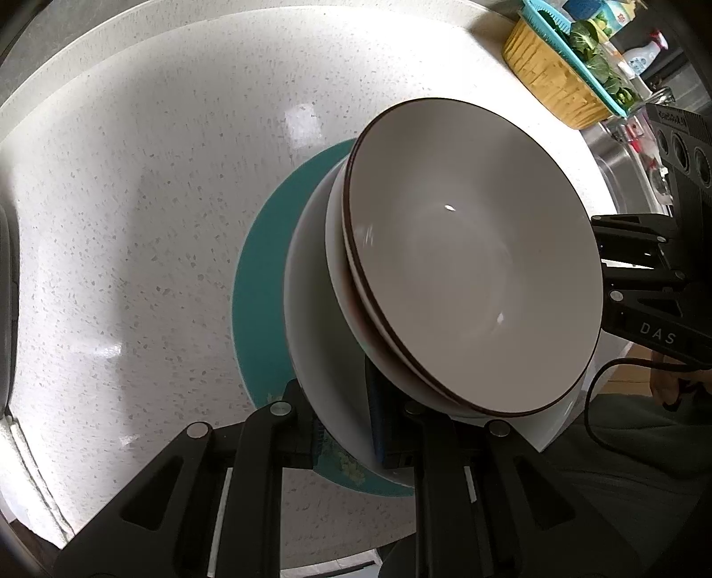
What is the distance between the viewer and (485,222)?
12.6 cm

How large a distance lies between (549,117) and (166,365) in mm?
574

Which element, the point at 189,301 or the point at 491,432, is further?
the point at 189,301

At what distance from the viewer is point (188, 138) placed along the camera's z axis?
0.13 metres

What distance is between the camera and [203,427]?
0.07 metres

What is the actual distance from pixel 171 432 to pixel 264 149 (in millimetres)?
167

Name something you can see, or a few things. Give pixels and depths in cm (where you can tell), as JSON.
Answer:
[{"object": "white plate", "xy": [321, 356]}, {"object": "speckled counter", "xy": [156, 200], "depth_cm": 12.1}, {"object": "yellow basket", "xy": [548, 76]}, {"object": "teal plate", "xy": [254, 289]}]

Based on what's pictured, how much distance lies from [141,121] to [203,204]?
96 millimetres

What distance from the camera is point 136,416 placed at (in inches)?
4.08

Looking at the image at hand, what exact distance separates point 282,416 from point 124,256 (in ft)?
0.40

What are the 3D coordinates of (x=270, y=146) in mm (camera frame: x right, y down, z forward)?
(-46, -85, 143)

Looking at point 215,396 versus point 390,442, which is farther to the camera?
point 215,396

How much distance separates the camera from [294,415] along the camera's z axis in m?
0.08

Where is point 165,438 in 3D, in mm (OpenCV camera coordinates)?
(-97, 80, 106)

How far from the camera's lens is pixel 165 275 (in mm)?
118

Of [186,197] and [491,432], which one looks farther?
[186,197]

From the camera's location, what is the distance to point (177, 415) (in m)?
0.11

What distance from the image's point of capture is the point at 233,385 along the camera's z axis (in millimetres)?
119
